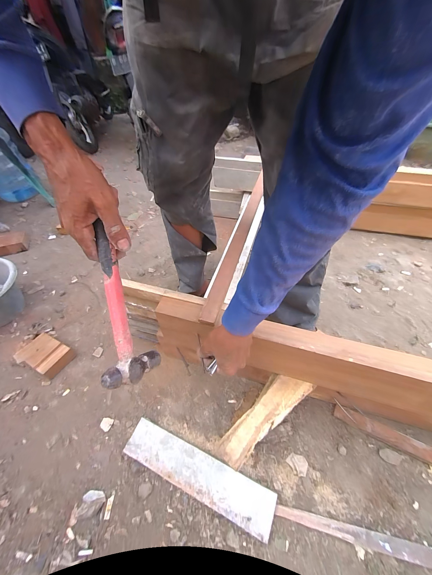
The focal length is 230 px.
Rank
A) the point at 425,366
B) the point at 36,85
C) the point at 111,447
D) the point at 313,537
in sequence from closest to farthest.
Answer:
the point at 36,85, the point at 425,366, the point at 313,537, the point at 111,447

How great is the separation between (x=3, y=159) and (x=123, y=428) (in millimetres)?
1488

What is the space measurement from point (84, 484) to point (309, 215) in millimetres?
709

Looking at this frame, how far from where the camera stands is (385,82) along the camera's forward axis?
5.77 inches

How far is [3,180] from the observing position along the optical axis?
1.325m

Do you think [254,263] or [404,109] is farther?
[254,263]

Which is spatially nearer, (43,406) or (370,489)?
(370,489)

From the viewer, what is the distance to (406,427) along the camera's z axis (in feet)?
1.899

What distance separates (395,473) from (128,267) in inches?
41.40

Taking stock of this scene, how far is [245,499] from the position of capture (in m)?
0.476

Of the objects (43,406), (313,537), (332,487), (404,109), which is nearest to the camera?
(404,109)

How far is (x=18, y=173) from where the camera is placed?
49.87 inches

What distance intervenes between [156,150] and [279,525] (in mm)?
814

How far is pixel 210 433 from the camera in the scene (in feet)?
1.890

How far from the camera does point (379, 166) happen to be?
0.193 m

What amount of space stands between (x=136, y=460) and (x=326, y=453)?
0.442 m

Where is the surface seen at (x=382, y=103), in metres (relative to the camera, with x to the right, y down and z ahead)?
(0.110, -0.122, 0.154)

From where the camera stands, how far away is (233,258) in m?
0.577

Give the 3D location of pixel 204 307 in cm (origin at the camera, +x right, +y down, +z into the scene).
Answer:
(-2.4, 4.2, 48.5)

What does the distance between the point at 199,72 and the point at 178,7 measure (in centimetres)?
8.0

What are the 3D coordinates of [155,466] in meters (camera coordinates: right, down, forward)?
(-0.134, 0.400, 0.517)

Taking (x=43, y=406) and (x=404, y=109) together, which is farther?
(x=43, y=406)

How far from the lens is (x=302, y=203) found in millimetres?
247
